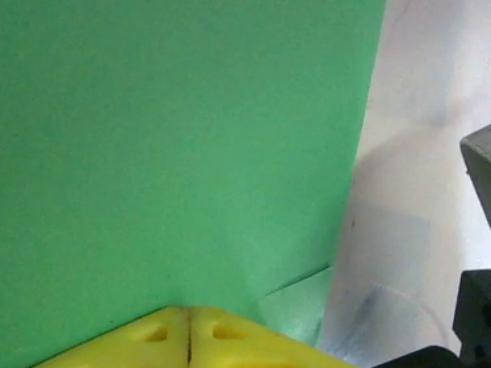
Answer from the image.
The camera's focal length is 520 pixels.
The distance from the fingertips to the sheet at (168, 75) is 48 millimeters.
